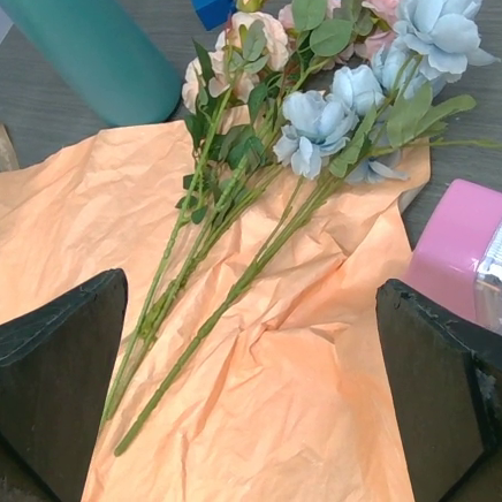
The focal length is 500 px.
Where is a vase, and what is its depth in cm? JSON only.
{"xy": [67, 14], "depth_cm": 42.7}
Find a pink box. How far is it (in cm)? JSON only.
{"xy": [487, 267], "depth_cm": 18.1}
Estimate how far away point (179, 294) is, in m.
0.451
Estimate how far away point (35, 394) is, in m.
0.090
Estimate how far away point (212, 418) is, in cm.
39.5
